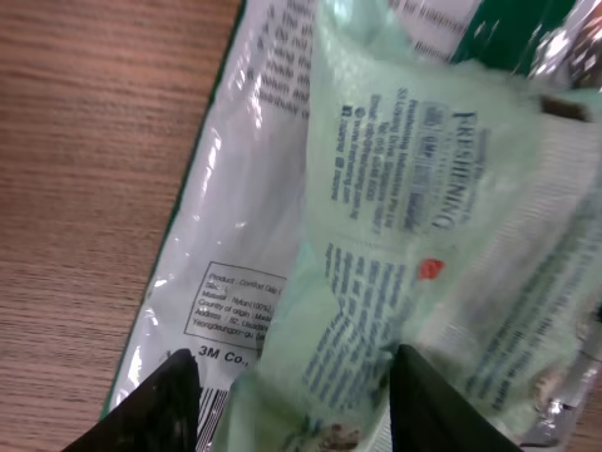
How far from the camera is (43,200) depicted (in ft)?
0.399

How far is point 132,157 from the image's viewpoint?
118 mm

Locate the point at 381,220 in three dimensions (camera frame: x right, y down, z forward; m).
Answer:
(0.015, -0.001, 0.077)

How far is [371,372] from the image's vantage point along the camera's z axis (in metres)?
0.088

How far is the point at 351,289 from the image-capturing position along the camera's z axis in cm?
8.3

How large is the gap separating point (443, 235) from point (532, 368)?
0.132 feet

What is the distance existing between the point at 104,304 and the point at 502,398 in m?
0.115

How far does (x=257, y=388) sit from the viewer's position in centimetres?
9.8

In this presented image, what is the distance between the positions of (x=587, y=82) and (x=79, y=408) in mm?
179

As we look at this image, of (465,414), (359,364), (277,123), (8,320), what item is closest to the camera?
(465,414)

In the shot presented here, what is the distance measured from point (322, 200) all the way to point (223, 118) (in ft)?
0.152

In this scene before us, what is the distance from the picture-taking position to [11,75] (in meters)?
0.114

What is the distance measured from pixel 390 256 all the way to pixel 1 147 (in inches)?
4.61

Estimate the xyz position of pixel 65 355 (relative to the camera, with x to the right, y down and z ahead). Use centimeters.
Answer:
(-7.8, 4.3, 13.3)

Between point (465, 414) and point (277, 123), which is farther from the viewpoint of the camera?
point (277, 123)

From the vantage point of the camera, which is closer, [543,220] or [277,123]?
[543,220]

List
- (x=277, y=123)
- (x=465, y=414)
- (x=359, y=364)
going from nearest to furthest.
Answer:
(x=465, y=414)
(x=359, y=364)
(x=277, y=123)

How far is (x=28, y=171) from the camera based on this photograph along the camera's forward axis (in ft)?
0.394

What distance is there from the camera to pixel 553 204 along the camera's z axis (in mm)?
74

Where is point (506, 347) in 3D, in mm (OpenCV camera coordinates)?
(44, 26, 87)

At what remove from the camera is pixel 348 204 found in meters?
0.078

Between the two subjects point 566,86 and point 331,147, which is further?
point 566,86
